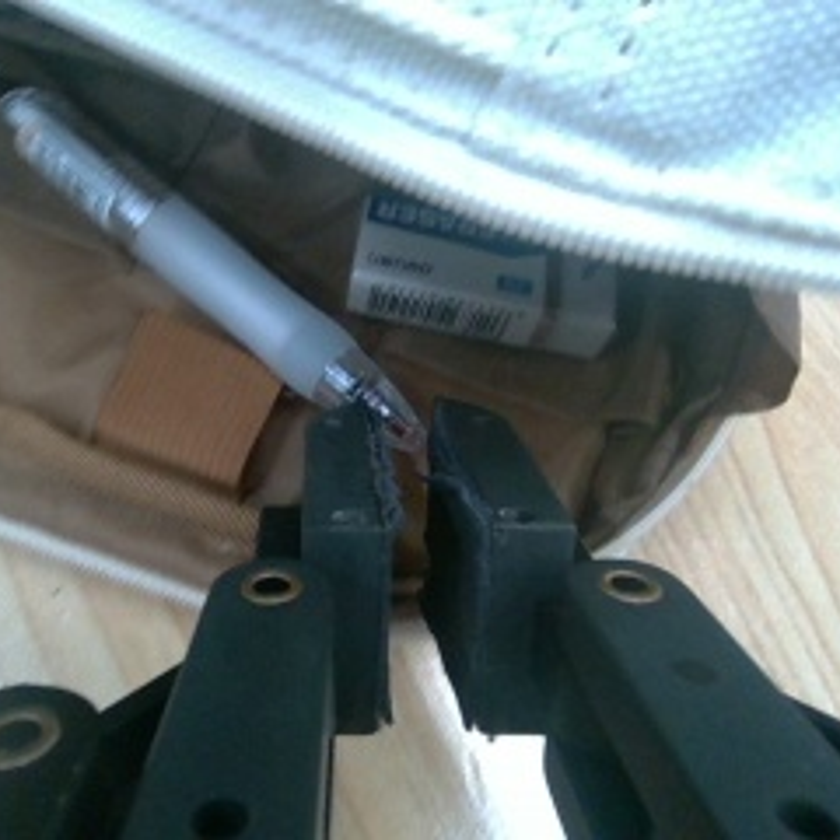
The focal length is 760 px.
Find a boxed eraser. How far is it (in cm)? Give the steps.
Pixel: (470, 285)
Opposite edges: (356, 247), (612, 317)
Span in pixels = √((612 - 356)² + (317 - 247)²) = 265 px
True span ≈ 4.3 cm
Depth = focal length × true span / span in pixels = 760 × 4.3 / 265 = 12.3 cm
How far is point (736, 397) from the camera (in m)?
0.099
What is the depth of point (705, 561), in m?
0.125
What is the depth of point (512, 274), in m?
0.125
